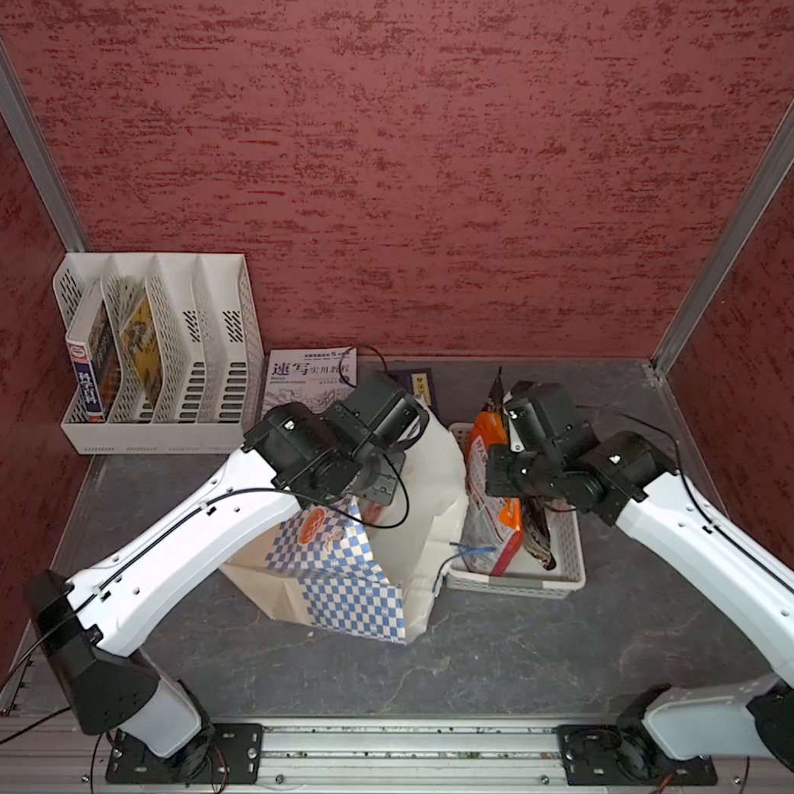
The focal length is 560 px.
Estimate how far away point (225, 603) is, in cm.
88.9
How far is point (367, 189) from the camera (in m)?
0.956
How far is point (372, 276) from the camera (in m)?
1.100
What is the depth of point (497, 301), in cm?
115.3
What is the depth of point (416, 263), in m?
1.079
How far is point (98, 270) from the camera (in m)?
1.036
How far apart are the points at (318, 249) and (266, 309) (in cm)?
18.5
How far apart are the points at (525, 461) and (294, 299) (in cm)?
66.9
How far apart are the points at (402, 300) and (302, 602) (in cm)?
63.2
